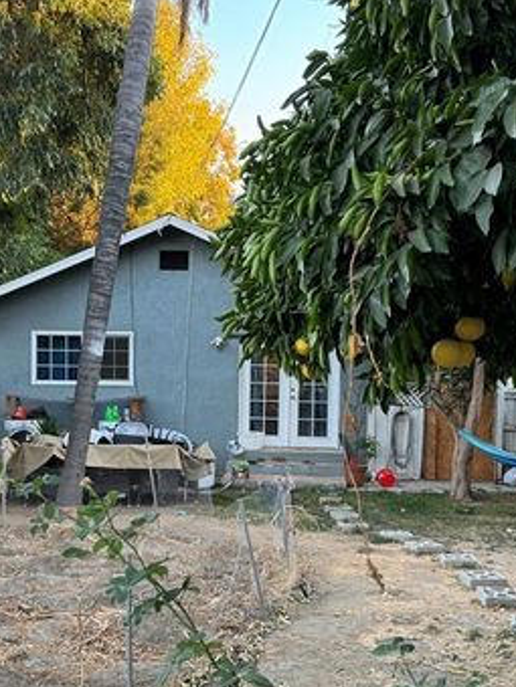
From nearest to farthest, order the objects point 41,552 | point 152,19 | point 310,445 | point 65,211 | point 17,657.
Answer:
point 17,657 < point 41,552 < point 152,19 < point 310,445 < point 65,211

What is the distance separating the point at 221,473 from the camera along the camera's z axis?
1460 cm

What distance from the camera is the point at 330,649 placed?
5.69m

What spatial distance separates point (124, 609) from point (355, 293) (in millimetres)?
4969

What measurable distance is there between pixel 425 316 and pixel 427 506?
1077 cm

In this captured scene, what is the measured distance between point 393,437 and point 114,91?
8.53 m

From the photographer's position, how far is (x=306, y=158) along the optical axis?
2034mm

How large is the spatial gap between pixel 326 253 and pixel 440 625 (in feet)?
16.6

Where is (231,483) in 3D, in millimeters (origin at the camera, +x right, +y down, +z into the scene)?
(-382, 2038, 14033)

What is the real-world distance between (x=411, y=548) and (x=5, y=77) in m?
12.2

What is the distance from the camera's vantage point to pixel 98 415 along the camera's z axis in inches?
583

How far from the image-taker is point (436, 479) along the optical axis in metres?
15.2

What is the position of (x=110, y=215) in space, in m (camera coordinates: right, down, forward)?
(-1.58, -1.36, 10.51)

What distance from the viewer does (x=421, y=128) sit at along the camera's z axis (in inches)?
66.0

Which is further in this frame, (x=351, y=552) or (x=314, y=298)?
(x=351, y=552)

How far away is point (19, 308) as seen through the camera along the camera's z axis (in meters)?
15.2

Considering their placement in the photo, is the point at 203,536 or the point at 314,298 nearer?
the point at 314,298

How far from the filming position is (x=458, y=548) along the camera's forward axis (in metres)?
9.41

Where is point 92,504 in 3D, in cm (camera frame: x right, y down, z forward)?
(-35, 34, 205)

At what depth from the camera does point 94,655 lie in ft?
17.3

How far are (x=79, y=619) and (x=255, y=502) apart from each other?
19.3ft

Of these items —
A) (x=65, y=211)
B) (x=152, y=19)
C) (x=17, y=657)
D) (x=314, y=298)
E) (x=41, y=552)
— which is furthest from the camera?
(x=65, y=211)

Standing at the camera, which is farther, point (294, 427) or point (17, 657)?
point (294, 427)
